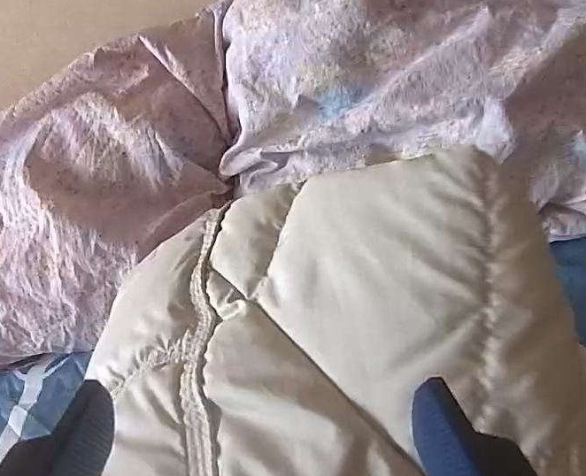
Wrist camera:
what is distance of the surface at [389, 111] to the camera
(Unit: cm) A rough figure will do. 45 cm.
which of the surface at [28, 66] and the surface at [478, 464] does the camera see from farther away The surface at [28, 66].
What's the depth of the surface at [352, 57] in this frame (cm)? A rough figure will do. 46 cm.
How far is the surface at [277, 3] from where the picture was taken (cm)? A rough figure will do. 47 cm.
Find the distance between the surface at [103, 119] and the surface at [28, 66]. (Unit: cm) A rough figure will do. 19 cm.
